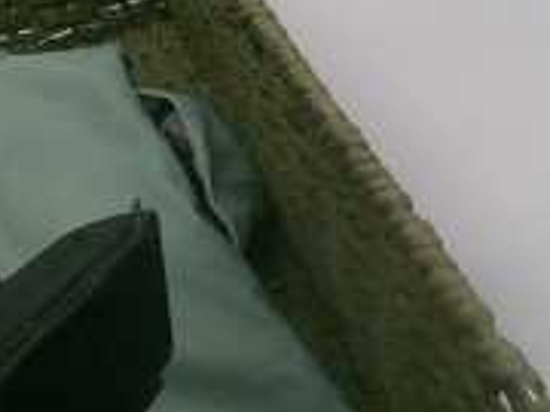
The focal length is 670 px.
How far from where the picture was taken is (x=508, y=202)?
0.257 metres

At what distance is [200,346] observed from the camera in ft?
0.608

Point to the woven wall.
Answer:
[362,254]

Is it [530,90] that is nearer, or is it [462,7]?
[530,90]

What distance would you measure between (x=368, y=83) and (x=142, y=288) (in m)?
0.239

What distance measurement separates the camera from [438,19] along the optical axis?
1.091ft

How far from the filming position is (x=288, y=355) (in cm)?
18.6

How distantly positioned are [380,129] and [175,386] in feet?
0.505

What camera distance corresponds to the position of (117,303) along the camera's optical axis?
0.277ft

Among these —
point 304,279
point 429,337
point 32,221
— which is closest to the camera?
point 429,337

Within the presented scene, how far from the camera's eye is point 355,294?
0.550ft

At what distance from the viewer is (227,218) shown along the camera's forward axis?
0.692ft

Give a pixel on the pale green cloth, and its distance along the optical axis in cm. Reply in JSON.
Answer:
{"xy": [56, 163], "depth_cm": 21.0}

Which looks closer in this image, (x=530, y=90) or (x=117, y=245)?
(x=117, y=245)

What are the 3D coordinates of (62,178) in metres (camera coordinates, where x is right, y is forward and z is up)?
(-0.060, 0.207, 0.008)

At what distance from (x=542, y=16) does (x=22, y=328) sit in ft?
1.042

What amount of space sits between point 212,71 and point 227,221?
0.291 ft

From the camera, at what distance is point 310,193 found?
0.174m

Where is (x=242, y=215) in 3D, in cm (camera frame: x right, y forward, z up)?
(-0.9, 21.9, -0.3)
